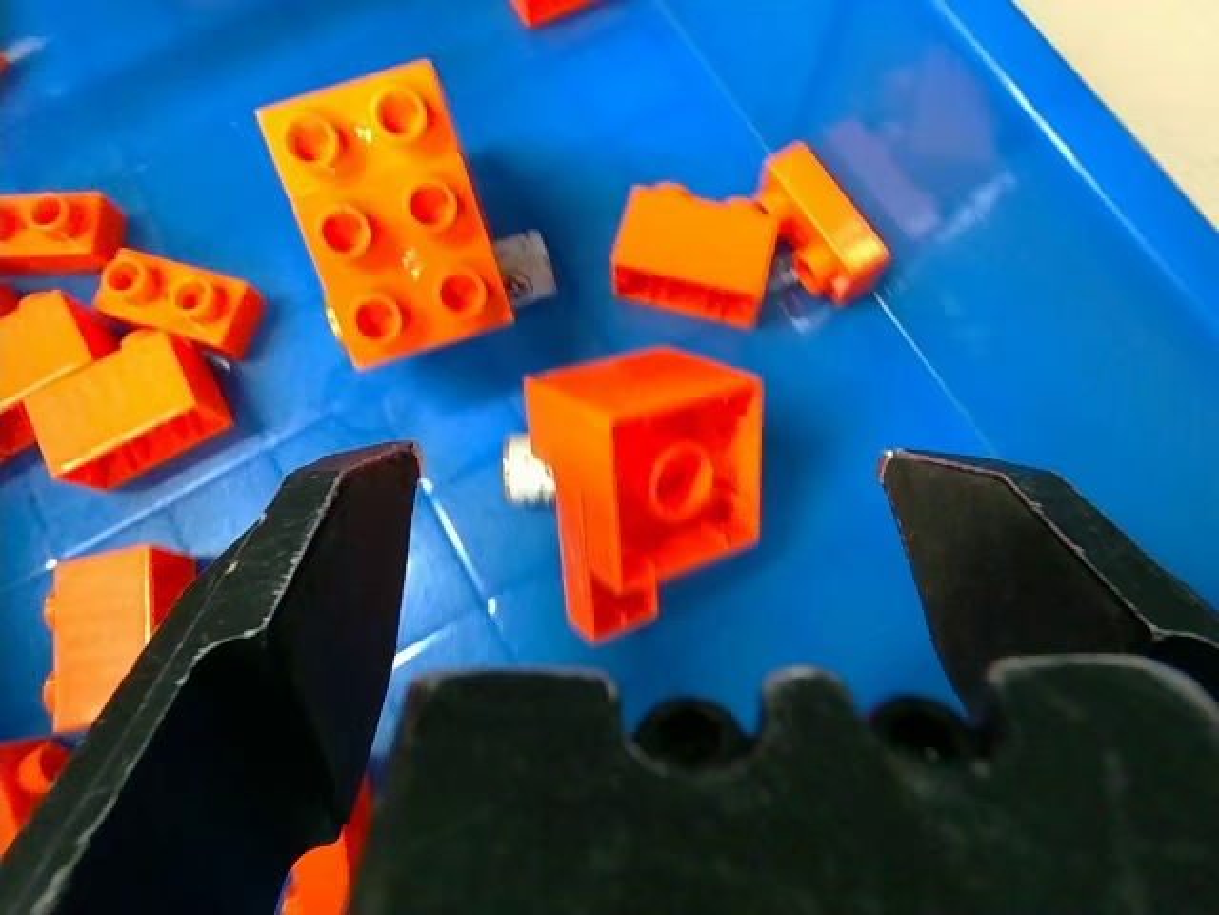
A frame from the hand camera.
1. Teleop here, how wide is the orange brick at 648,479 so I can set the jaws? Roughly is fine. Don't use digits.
four centimetres
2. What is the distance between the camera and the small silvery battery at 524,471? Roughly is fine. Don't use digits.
fourteen centimetres
